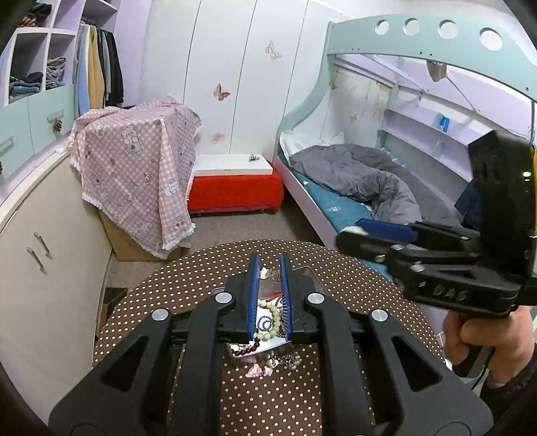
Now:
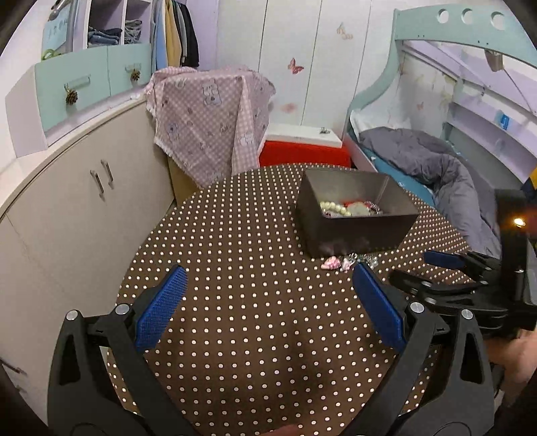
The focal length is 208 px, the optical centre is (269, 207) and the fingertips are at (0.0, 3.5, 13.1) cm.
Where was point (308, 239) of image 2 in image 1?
[230, 355]
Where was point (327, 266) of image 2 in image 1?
[251, 376]
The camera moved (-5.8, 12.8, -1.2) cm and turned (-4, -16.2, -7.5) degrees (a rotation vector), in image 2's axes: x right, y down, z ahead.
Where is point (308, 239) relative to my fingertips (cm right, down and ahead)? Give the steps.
Same point in image 1: (230, 355)
Lens distortion: too large to triangulate
Depth ≈ 24.4 cm
Right of the camera = (x - centre x) × depth / focal length = (308 - 269) × 24.4 / 208 = 4.6 cm
Down from the camera = (y - centre y) × depth / focal length = (239 - 207) × 24.4 / 208 = 3.8 cm
From the fingertips = (right, down, depth) - fingertips = (4.6, 3.8, 24.4) - (0.0, 3.5, 13.1) = (4.6, 0.3, 11.3) cm
If I closed now, would that point be between the fingertips? no
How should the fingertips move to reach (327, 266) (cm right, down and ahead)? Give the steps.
Same point in image 1: (251, 376)
Lens distortion: too large to triangulate
Depth ≈ 22.4 cm
Right of the camera ≈ 6.6 cm
Down from the camera ≈ 6.8 cm
From the fingertips = (right, down, depth) - fingertips = (6.6, 6.8, 22.4) - (0.0, 3.5, 13.1) = (6.6, 3.3, 9.3) cm
If I closed now, would that point be between the fingertips? no
